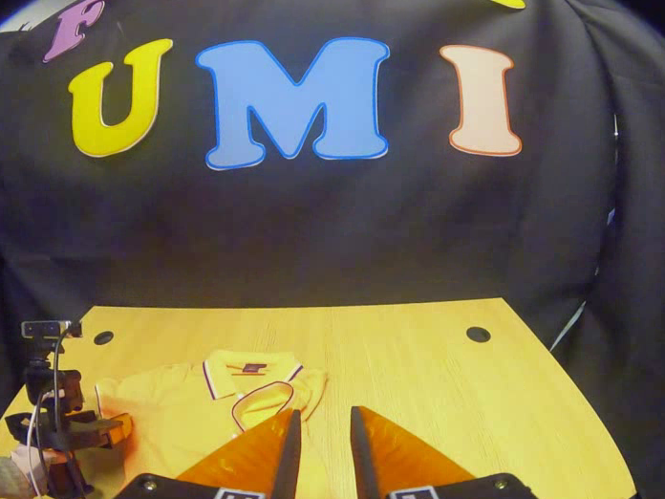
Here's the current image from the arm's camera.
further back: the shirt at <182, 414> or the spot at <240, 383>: the spot at <240, 383>
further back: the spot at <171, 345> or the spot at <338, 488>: the spot at <171, 345>
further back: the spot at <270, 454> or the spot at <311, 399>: the spot at <311, 399>
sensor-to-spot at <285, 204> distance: 61 centimetres
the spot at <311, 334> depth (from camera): 61 centimetres
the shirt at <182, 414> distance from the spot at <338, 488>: 27 centimetres
